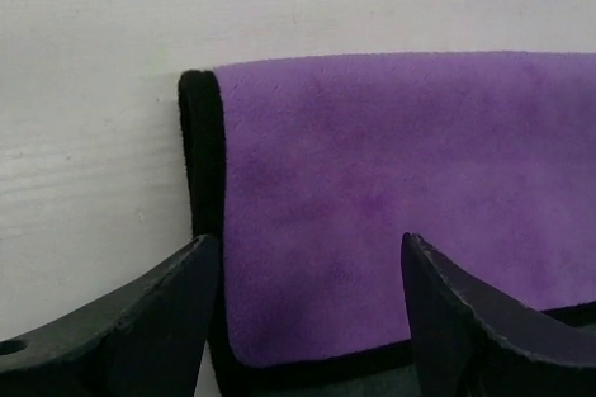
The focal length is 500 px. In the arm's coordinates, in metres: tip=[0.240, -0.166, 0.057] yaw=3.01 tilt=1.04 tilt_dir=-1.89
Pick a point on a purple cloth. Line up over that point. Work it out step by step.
Purple cloth: pixel (571, 175)
Where the gripper would land: (282, 243)
Offset right in the picture ≈ 0.140 m
Offset up in the picture ≈ 0.033 m
Picture right, in the arm's axes = (cos(yaw), sin(yaw)) = (cos(3.01), sin(3.01)) = (-0.991, 0.131)
Picture up, in the arm's axes = (-sin(yaw), cos(yaw)) = (-0.131, -0.991)
Move = offset right · picture right + offset up · picture up = 0.140 · (-0.991, 0.131) + 0.033 · (-0.131, -0.991) = (-0.143, -0.014) m
Goal = tip + move = (0.240, -0.166) + (-0.143, -0.014) = (0.097, -0.180) m
Length of the move = √((-0.143)² + (-0.014)²) = 0.144 m
Lined up before the move (within 0.02 m)? 0.144 ≥ 0.02, so no
